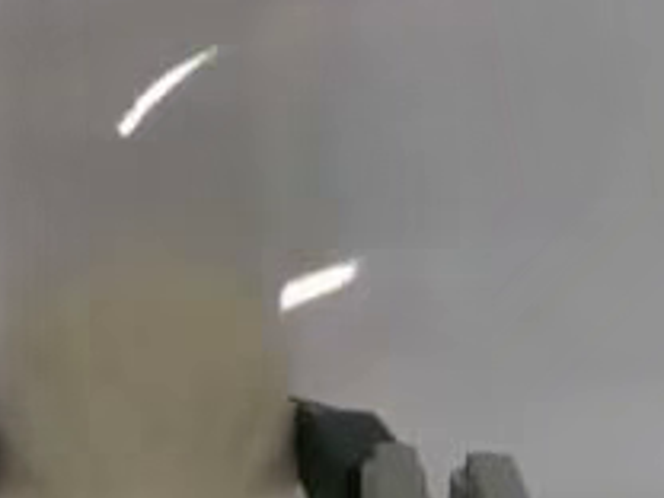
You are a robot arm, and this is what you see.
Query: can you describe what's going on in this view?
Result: most of the view is a smooth, plain grey area with two bright white streaks on it. a blurry tan or olive shape fills the lower left, and next to it along the bottom edge are a dark piece and two grey tips that look like the gripper's.
Query: What's the depth to pixel (138, 148)?
Result: Roughly 23.7cm from the viewpoint.
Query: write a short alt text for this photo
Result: a blurry wrist-camera view of a grey surface with grey gripper tips at the bottom edge.
Query: Compute the depth of the point @ (138, 381) in camera coordinates.
Result: It's 22.5cm away.
Query: camera to pixel (528, 62) distance pls
Result: Close to 25.3cm.
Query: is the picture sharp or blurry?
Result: pretty blurry
Query: Looking at this photo, what's the depth of the point @ (569, 161)?
Result: That's 26.1cm.
